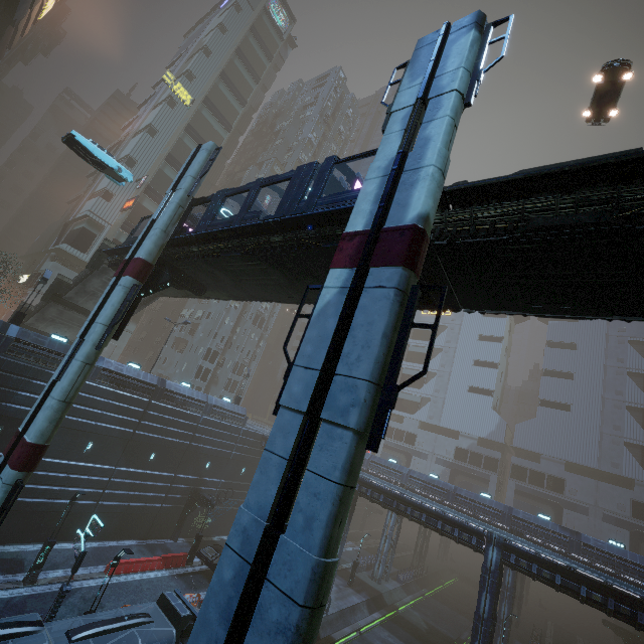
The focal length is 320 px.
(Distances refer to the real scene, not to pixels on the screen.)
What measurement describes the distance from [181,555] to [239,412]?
14453 mm

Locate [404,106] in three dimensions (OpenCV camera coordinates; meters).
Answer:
(2.40, -6.31, 9.41)

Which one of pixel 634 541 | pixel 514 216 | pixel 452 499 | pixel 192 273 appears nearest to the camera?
pixel 514 216

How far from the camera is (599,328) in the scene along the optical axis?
199 ft

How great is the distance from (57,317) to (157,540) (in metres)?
23.2

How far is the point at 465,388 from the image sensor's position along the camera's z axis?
6875cm

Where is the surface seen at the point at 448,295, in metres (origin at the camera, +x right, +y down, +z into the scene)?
(4.39, -0.93, 11.20)

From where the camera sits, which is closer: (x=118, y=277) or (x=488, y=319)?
(x=118, y=277)

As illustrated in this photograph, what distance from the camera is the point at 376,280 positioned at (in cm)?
696

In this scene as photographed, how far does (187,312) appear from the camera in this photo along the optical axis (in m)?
57.6

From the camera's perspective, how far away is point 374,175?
8.66 metres

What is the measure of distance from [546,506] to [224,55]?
92.8 metres

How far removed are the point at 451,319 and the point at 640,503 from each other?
4369cm

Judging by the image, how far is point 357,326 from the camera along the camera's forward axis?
668cm

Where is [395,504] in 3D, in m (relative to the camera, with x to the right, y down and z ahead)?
(6.68, 16.48, 29.06)

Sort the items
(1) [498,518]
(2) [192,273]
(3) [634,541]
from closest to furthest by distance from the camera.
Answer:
1. (2) [192,273]
2. (1) [498,518]
3. (3) [634,541]

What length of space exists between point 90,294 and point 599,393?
75.6 meters

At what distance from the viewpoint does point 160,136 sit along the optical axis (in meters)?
47.3

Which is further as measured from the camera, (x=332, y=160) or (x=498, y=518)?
(x=498, y=518)

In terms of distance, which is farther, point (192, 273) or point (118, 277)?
point (192, 273)

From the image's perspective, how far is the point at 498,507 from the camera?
3672cm

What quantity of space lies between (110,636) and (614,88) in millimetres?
43738

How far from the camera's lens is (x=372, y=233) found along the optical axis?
24.6 feet
